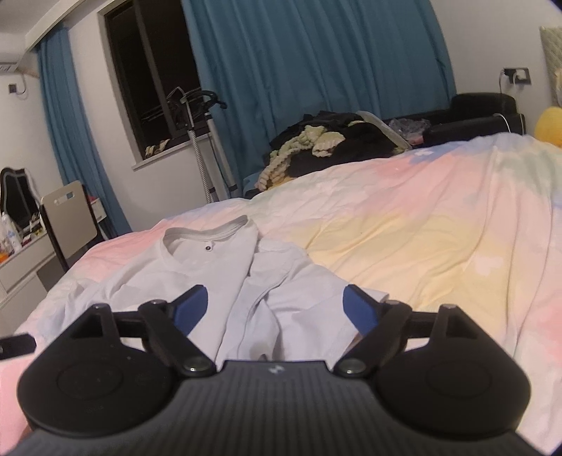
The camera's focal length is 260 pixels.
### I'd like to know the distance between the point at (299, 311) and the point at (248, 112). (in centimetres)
147.7 centimetres.

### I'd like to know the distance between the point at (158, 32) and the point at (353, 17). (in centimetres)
136.0 centimetres.

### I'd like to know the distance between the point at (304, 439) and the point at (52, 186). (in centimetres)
229.1 centimetres.

